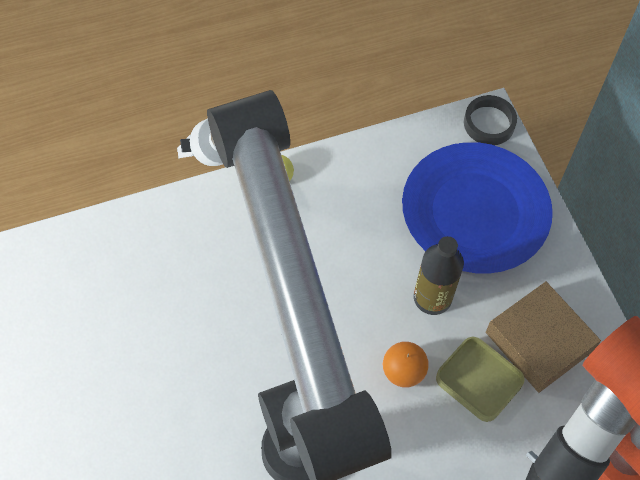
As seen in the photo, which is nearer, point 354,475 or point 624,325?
point 624,325

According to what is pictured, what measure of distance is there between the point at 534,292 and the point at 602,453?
1.840 ft

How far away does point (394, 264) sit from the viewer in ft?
6.214

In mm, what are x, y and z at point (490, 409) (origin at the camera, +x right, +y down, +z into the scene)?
(273, 272, 1775)

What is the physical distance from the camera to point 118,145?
2.810 meters

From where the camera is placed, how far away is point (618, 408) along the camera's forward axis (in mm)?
1259

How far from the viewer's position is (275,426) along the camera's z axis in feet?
4.944

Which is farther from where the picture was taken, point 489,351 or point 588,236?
point 588,236

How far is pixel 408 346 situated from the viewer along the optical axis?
1.755 meters

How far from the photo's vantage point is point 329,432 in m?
1.269

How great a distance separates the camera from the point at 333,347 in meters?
1.348

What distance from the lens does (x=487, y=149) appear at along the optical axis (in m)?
1.986

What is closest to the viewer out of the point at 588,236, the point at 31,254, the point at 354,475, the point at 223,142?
the point at 223,142

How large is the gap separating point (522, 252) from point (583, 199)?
63.6 cm

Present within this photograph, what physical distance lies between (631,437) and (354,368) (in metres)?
0.449

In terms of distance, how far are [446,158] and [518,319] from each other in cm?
34.1

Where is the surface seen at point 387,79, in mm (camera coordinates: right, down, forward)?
(179, -426, 2933)
